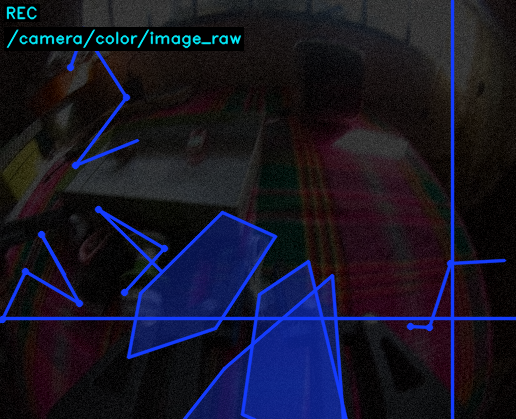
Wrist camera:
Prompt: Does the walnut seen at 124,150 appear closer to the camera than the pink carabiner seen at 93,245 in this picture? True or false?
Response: False

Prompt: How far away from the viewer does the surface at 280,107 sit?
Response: 0.32 meters

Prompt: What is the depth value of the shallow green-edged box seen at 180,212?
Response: 0.13 meters

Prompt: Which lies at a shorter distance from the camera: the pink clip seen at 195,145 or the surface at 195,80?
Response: The pink clip seen at 195,145

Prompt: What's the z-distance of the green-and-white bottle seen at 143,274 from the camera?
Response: 0.10 meters

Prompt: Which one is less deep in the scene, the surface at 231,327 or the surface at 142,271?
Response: The surface at 231,327

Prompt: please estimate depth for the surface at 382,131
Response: 0.28 meters

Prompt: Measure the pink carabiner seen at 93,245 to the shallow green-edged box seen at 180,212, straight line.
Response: 0.09 meters

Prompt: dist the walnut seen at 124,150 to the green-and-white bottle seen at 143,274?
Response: 0.19 meters

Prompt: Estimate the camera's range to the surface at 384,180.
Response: 0.19 meters

